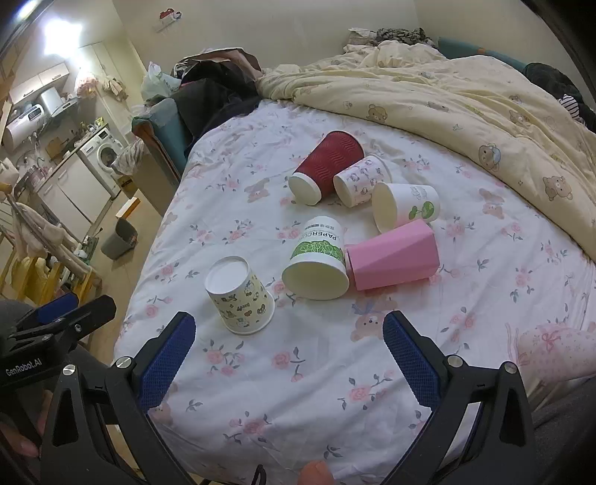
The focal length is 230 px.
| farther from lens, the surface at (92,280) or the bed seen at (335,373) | The surface at (92,280). |
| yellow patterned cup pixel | (240,298) |
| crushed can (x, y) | Can't see any crushed can. |
